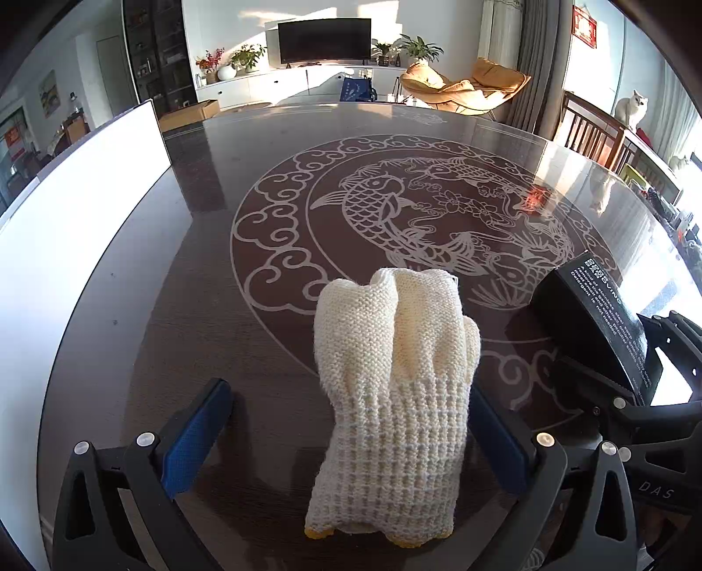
**So how far away from us is the spot at (537, 198) in this picture?
1. 8.5 inches
2. 5.0 inches**
1.

**Could you work out the distance between the spot at (228, 183) and the spot at (537, 198)?
1. 3.1 inches
2. 6.2 inches
3. 12.3 inches
4. 24.4 inches**
3.

**is the spot at (299, 532) nearer to camera compared to the spot at (228, 183)
1. Yes
2. No**
1.

**Camera distance of the spot at (435, 384)?
1. 1.5 inches
2. 3.0 inches**
2.

**Which one's further back, the spot at (444, 278) or the spot at (421, 87)?
1. the spot at (421, 87)
2. the spot at (444, 278)**
1.

**Not the pixel distance, the real one: how far is the spot at (299, 532) from the spot at (435, 384)?
1. 1.4 inches
2. 3.2 inches**
2.

**Find the distance between the spot at (383, 428) and the camera.
1. 5.5 inches
2. 2.8 inches**
2.

**Can you measure the spot at (421, 87) to the spot at (383, 428)?
1. 74.4 inches
2. 139.1 inches**
1.

